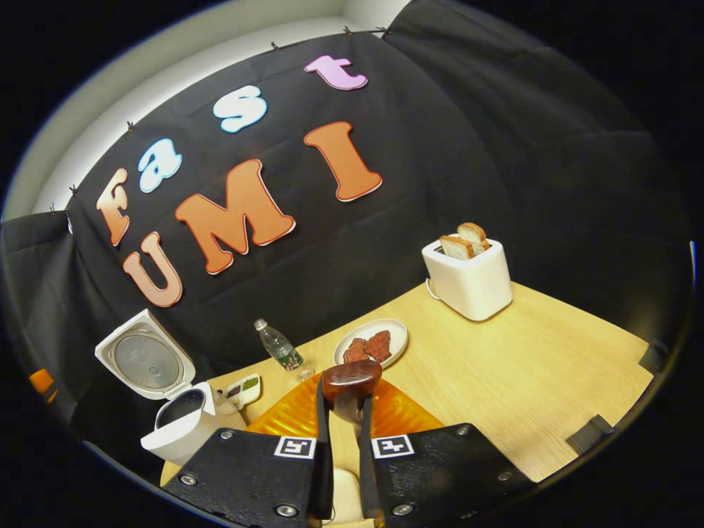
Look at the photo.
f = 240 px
the depth at the point at (444, 281), in mm? Roughly is fine.
510
the depth at the white toaster at (467, 274), in mm? Roughly is fine.
394
the depth at the wooden spoon at (352, 378), in mm? Roughly is fine.
106
